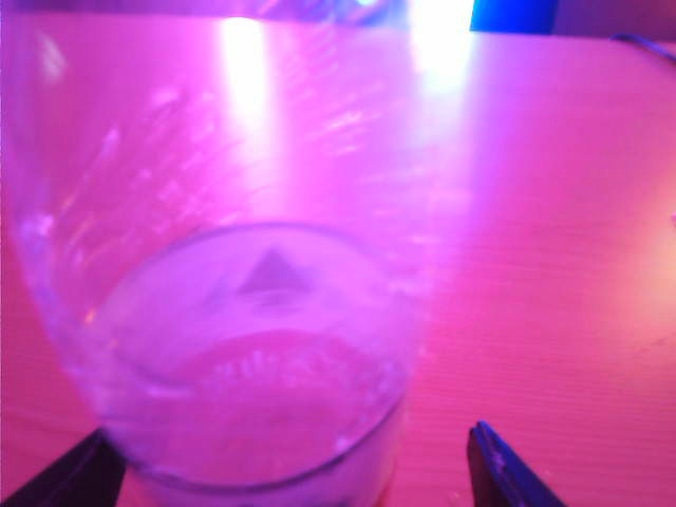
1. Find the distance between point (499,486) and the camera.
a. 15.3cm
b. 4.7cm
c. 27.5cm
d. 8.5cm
d
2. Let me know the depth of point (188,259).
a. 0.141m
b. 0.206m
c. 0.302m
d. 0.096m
c
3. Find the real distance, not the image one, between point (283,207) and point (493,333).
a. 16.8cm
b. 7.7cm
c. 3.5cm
a
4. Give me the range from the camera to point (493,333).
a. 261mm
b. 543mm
a
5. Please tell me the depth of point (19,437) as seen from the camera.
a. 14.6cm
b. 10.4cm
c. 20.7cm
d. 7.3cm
c
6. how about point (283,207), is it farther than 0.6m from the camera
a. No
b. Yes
a
